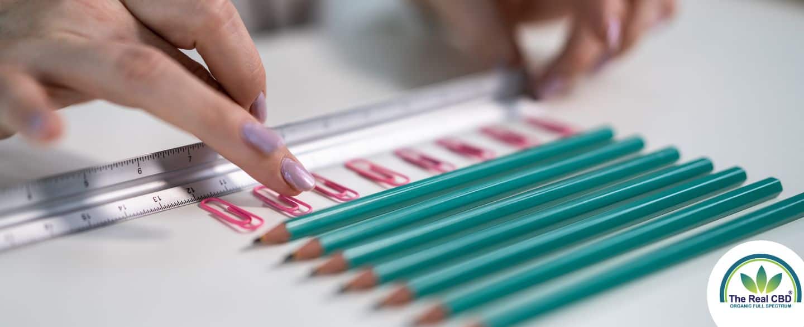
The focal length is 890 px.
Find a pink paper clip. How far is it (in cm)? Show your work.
Pixel: (235, 215)
Edges: (201, 202), (261, 226)
Span in the image = √((261 − 201)² + (226 − 202)²) = 65 px
Real span ≈ 2.3 cm
Distance = focal length × real span / span in the image = 890 × 2.3 / 65 = 31.5 cm
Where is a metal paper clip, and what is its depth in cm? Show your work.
Pixel: (376, 173)
Edges: (344, 164), (409, 181)
Span in the image = √((409 − 344)² + (181 − 164)²) = 67 px
Real span ≈ 2.7 cm
Distance = focal length × real span / span in the image = 890 × 2.7 / 67 = 35.9 cm
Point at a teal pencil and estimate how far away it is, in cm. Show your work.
Pixel: (525, 223)
Edges: (345, 288), (708, 162)
Span in the image = √((708 − 345)² + (288 − 162)²) = 384 px
Real span ≈ 13.3 cm
Distance = focal length × real span / span in the image = 890 × 13.3 / 384 = 30.8 cm
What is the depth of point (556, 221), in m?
0.31
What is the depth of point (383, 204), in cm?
32.3
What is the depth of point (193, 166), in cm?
34.2
